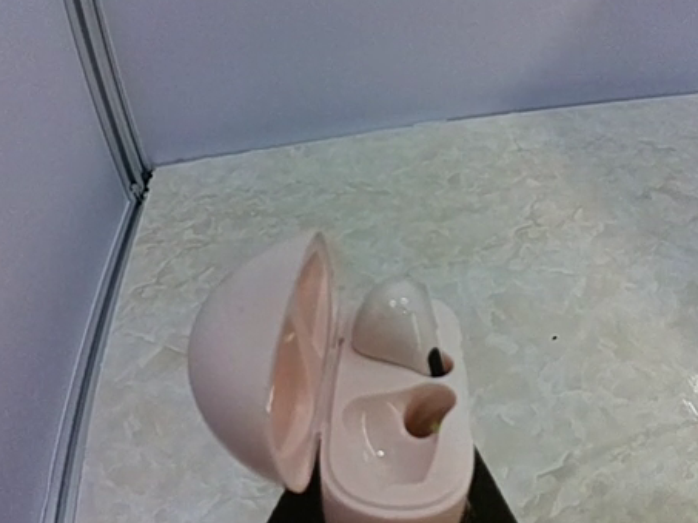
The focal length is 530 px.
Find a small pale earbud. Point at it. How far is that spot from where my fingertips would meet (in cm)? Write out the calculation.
Where the fingertips would meet: pixel (389, 464), depth ≈ 9.3 cm
Small pale earbud: pixel (395, 330), depth ≈ 7.8 cm
Ahead = object depth − fingertip depth = 7.8 − 9.3 = -1.5 cm
Right of the fingertips ≈ 0.1 cm
Down from the fingertips ≈ -3.2 cm
Straight-line distance = √(ahead² + right² + down²) = √((-1.5)² + 0.1² + (-3.2)²) = 3.5 cm
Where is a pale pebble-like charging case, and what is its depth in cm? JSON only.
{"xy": [288, 395], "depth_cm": 6.5}
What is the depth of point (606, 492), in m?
0.262
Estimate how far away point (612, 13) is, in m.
0.615
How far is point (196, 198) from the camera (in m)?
0.541
